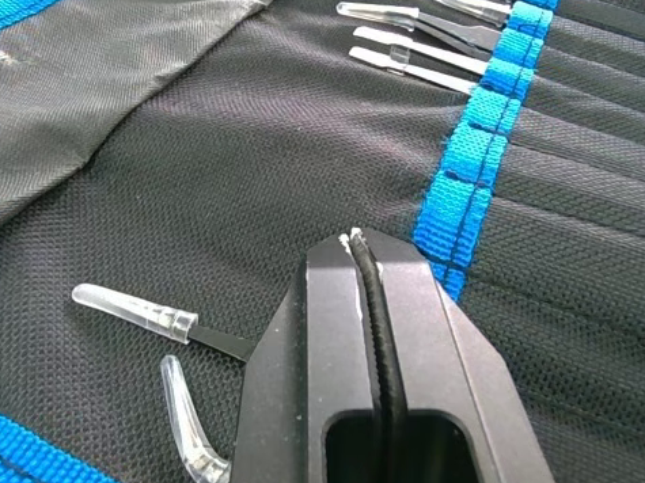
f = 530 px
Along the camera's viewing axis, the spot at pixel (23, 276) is 10 cm out.
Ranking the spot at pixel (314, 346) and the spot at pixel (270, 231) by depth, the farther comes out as the spot at pixel (270, 231).
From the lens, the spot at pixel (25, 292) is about 10 cm away.
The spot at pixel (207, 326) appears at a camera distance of 10 cm.
